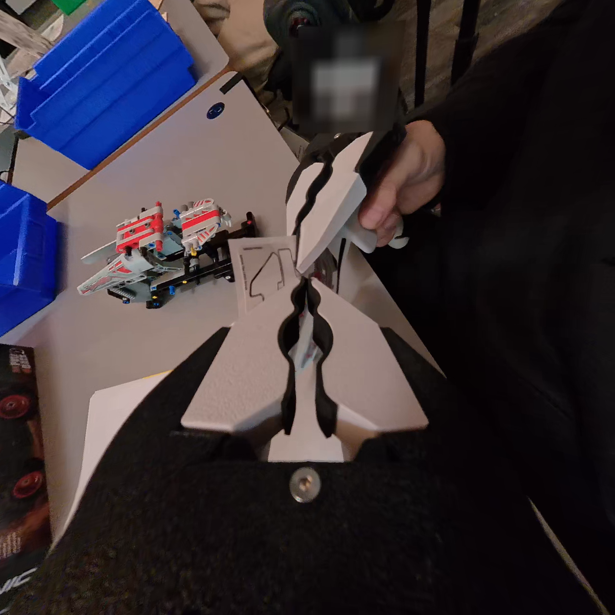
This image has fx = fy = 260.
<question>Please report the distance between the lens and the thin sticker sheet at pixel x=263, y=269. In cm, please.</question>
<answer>13.3 centimetres</answer>
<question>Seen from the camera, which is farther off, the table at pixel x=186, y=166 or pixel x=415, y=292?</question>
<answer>the table at pixel x=186, y=166</answer>
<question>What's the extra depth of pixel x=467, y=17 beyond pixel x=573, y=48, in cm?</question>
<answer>29.3 centimetres</answer>
